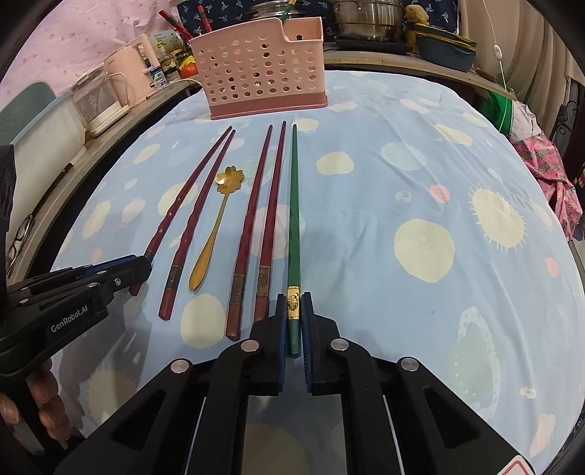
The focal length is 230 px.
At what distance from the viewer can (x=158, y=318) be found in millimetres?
131

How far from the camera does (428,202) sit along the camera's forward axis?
0.494 feet

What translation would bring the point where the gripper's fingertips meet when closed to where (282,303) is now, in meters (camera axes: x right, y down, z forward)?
(-0.007, -0.006, -0.012)

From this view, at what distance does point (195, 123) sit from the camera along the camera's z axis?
12.03 inches

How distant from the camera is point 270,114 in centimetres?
27.6

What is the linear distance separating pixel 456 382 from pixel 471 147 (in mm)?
253

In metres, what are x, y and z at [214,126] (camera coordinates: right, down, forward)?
(-0.115, -0.174, 0.283)

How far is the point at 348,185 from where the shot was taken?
0.568 ft

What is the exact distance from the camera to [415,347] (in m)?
0.101

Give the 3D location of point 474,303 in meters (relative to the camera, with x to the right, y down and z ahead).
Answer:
(0.113, 0.036, 0.105)

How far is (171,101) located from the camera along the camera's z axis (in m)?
0.475

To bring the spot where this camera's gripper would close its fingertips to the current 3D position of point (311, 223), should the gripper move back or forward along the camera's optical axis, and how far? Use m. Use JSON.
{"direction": "forward", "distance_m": 0.028}

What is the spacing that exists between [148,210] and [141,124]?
38.8 centimetres

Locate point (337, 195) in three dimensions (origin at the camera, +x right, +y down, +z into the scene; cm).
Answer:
(3.3, -3.9, 16.8)

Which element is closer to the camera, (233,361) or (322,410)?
(233,361)

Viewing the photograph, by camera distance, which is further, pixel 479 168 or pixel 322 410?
pixel 479 168

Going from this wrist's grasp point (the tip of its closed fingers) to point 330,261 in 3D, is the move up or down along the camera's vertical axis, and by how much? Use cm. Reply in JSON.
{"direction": "up", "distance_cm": 2.7}

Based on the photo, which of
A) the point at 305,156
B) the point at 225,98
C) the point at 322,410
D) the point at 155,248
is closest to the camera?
the point at 322,410

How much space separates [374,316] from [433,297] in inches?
1.55

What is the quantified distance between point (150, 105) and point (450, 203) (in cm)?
62.0

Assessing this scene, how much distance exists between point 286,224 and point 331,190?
0.151 feet

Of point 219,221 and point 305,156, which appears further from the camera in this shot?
point 305,156

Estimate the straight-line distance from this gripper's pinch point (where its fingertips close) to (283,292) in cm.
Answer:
1.2

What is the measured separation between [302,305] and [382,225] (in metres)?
0.079

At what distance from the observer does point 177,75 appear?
0.661 m

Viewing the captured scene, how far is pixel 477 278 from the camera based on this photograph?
0.113 meters

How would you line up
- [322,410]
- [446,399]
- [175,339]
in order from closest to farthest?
[446,399] < [322,410] < [175,339]
